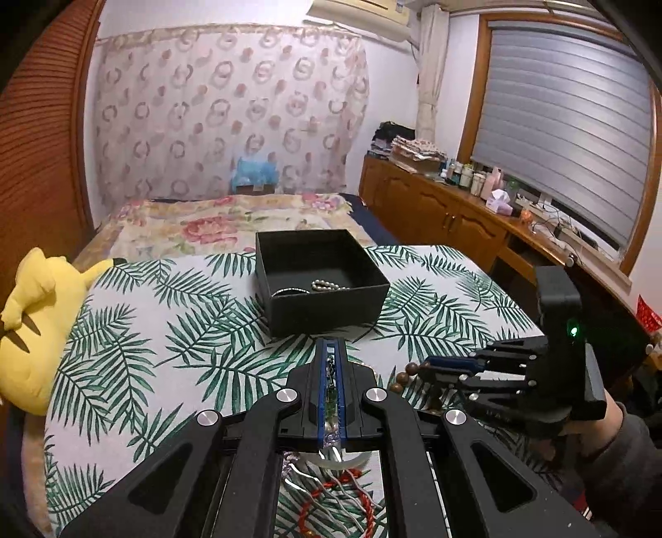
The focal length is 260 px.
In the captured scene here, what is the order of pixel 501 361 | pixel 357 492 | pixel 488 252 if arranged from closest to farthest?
1. pixel 357 492
2. pixel 501 361
3. pixel 488 252

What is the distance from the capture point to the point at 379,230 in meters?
1.267

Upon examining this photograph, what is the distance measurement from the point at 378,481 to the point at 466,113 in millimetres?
2237

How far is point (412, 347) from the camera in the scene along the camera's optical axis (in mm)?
274

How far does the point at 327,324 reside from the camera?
270 mm

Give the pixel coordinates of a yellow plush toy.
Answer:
(37,327)

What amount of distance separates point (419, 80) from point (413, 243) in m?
1.515

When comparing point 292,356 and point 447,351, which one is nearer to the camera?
point 292,356

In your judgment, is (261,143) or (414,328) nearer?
(414,328)

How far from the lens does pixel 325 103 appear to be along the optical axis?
1.720 m

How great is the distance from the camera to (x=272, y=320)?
0.786 feet

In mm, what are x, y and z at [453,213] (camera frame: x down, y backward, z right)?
(-413, -1377, 741)

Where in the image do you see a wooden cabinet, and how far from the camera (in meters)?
(447,211), 1.415 meters

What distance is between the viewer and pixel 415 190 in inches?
64.59

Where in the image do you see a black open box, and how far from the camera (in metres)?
(323,282), 0.334 metres

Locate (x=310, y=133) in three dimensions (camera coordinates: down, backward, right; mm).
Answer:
(-1230, -1850, -164)

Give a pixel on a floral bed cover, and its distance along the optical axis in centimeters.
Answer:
(224, 224), 108.4 centimeters

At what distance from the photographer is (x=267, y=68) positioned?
139.9cm

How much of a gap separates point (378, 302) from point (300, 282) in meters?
0.113

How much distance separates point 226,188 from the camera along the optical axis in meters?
1.885

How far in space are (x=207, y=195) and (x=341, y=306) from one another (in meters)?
2.028
